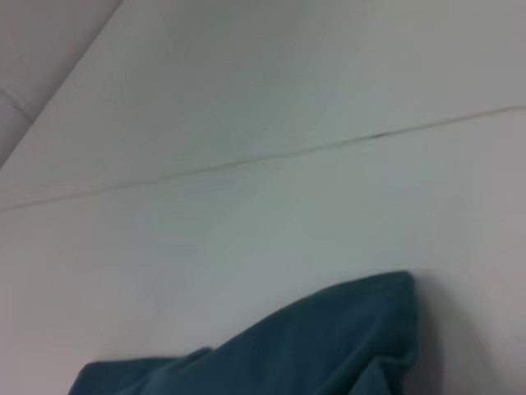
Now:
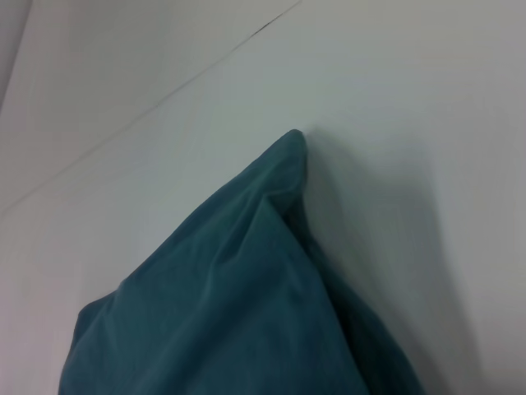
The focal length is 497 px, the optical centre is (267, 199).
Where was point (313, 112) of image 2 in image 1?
[429, 252]
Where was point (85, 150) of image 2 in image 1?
[136, 179]
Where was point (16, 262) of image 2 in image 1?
[18, 268]
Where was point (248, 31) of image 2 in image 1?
[361, 131]
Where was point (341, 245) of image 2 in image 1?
out of view
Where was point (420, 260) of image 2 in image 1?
out of view
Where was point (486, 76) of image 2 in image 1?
out of view
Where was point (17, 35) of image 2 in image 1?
[92, 33]
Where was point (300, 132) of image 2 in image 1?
[410, 270]
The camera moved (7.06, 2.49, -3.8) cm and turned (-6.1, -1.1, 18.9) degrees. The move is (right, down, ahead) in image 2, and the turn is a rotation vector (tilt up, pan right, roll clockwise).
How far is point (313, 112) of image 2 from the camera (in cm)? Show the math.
Match in image 1: (429, 252)
Lens distortion: small
With the camera's turn undone = (429, 252) rotated by (6.1, 1.1, -18.9) degrees = (439, 143)
Shift in x = 439 - 313 = 126 px
Pixels from centre = 439 - 267 = 172 px
Depth = (focal length * move right - pixels from centre * move ahead) / shift = (497 * 7.06 - 172 * (-3.8)) / 126 = (3508.82 - (-653.6)) / 126 = 4162.42 / 126 = 33.0 cm
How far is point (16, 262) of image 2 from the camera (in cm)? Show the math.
Match in image 1: (18, 268)
Lens distortion: small
With the camera's turn undone = (18, 268) rotated by (6.1, 1.1, -18.9) degrees = (60, 288)
Shift in x = 60 - 16 = 44 px
Pixels from centre = 60 - 267 = -207 px
Depth = (focal length * move right - pixels from centre * move ahead) / shift = (497 * 7.06 - (-207) * (-3.8)) / 44 = (3508.82 - 786.6) / 44 = 2722.22 / 44 = 61.9 cm
